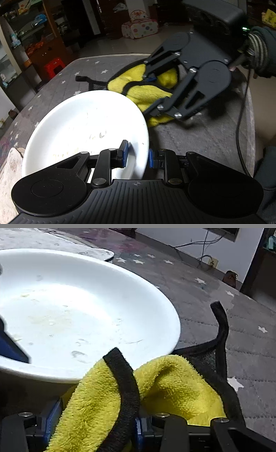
Prompt: Report the depth value at the spot at pixel (135, 303). (Unit: millimetres)
Response: About 263mm.

Prompt: Tell me which of the pale placemat at (36, 233) and the spot at pixel (103, 230) is more distant from the lens.
Response: The spot at pixel (103, 230).

Prompt: Figure out the depth difference between the spot at pixel (70, 287) and the closer spot at pixel (137, 413)
(Unit: millimetres)
Response: About 167mm.

Prompt: What's the difference between how far the spot at pixel (242, 257) is and how far the spot at pixel (216, 283) is from the camera? (Unit: millimetres)
Response: About 1571mm.

Prompt: For this image, determine the depth of the spot at pixel (157, 304). (Unit: millimetres)
Response: About 253mm.

Prompt: Distance from the spot at pixel (103, 230) to the pale placemat at (36, 233)? (Unit: millimetres)
Response: About 217mm.

Prompt: how far the spot at pixel (157, 304) from the spot at pixel (137, 413)
(Unit: millimetres)
Response: About 161mm.

